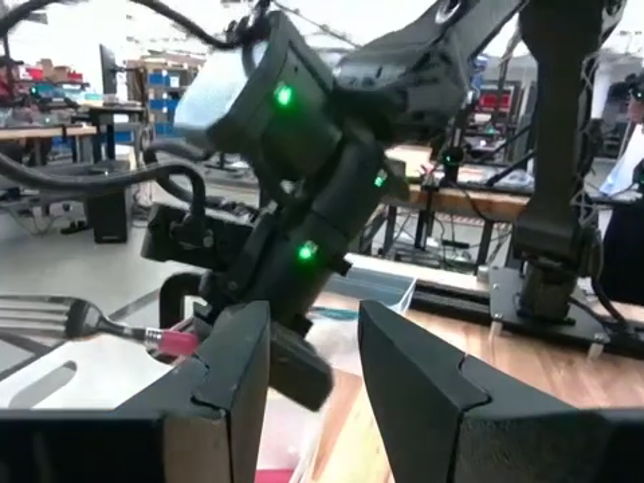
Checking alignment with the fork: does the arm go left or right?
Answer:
left
